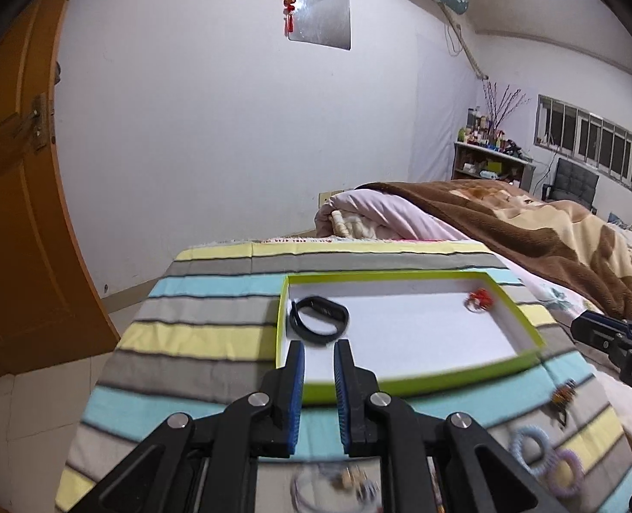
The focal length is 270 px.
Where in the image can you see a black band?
(319, 319)

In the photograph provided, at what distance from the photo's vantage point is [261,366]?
22.7cm

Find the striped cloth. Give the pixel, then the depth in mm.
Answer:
[200,328], 268 mm

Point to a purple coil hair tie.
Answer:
(566, 477)

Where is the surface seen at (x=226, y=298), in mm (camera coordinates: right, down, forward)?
(-113, 51, 319)

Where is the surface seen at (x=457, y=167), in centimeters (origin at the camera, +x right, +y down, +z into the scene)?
(130.0, -85.0, 211.0)

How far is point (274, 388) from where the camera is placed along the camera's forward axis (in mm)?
80

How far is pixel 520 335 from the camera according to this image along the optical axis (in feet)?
0.77

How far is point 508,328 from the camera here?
0.837ft

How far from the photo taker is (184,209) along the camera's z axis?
1.09 metres

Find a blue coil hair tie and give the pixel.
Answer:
(530,450)

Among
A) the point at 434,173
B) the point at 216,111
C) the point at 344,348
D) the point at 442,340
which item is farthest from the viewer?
the point at 434,173

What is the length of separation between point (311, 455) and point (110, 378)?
0.21 meters

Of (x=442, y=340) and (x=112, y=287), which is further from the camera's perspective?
(x=112, y=287)

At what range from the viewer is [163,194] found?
3.310 ft

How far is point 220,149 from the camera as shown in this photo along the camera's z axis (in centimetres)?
107.4

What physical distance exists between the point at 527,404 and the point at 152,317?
431 mm

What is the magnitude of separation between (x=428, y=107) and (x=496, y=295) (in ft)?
6.32

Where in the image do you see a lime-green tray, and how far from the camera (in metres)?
(412,382), 0.182 metres

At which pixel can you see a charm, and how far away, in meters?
(350, 477), 0.130 meters

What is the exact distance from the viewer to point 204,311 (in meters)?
0.29

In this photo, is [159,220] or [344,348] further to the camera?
[159,220]

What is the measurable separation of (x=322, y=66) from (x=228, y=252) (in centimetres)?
123.7
